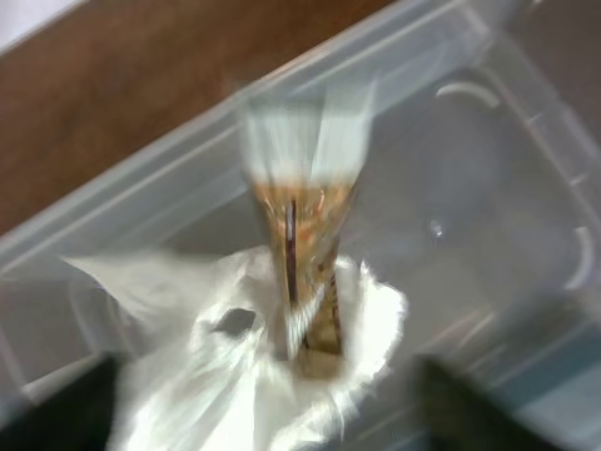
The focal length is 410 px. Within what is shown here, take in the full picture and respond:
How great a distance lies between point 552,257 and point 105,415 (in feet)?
0.888

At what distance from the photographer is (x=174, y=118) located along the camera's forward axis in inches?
10.80

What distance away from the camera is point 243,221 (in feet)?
0.834

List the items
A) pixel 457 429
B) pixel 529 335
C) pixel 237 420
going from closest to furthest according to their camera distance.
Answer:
1. pixel 457 429
2. pixel 237 420
3. pixel 529 335

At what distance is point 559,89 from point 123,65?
0.957 feet

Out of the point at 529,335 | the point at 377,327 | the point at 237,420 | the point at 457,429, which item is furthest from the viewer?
the point at 529,335

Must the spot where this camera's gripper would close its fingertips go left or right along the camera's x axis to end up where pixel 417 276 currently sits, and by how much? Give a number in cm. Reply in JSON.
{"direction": "right", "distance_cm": 8.0}

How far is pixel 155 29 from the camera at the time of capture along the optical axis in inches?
11.08

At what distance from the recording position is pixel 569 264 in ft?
0.866

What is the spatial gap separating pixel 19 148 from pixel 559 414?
0.389 meters

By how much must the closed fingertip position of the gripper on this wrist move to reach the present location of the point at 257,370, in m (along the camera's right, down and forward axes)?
(-0.015, 0.041, 0.116)

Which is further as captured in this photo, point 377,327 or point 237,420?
point 377,327

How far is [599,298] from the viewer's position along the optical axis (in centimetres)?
26.3

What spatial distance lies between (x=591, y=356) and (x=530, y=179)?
0.113m

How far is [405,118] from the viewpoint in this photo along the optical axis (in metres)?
0.266

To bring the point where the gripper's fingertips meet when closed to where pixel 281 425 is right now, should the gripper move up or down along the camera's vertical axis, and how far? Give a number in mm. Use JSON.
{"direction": "down", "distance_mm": 71}

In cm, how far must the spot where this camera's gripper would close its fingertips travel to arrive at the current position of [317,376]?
12.0

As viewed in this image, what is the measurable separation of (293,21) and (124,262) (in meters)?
0.201

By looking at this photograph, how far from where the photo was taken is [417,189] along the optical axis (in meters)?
0.264

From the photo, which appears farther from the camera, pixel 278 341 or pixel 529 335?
pixel 529 335

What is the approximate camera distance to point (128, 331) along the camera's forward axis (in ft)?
0.814

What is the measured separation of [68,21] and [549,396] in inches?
15.97

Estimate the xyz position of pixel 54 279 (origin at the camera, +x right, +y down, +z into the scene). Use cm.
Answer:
(-13.7, 3.0, 21.5)

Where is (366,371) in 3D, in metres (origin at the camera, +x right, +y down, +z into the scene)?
(0.037, 0.082, 0.233)

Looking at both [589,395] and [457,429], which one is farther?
[589,395]

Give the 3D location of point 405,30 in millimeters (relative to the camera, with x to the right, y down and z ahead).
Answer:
(58, -109, 231)

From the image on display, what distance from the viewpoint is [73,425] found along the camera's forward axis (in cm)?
6.3
